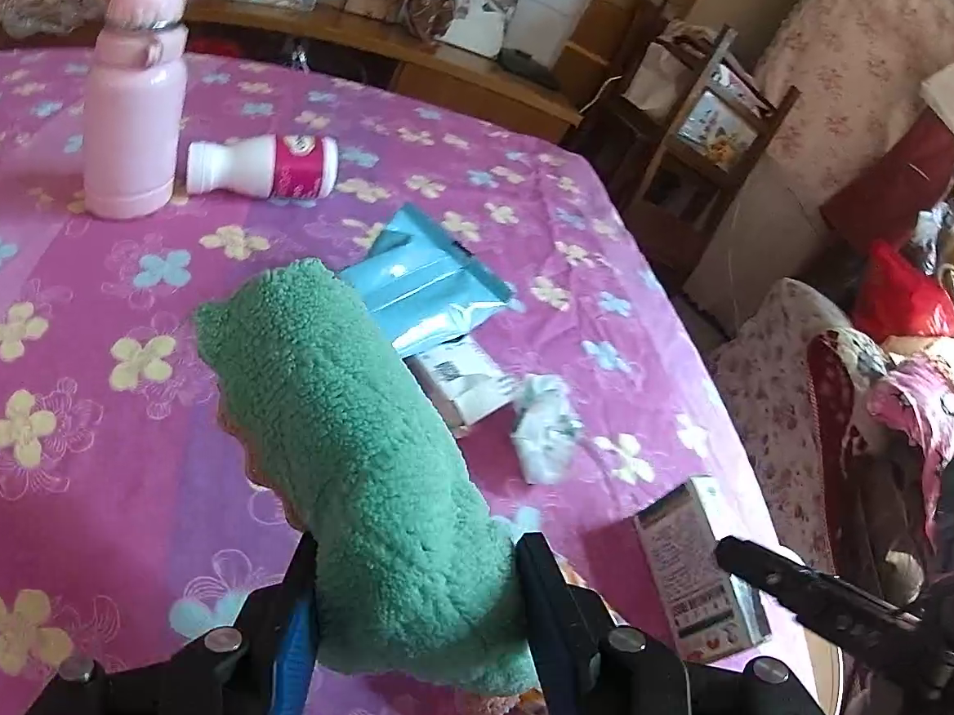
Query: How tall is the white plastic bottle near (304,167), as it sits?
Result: About 4.7 centimetres.
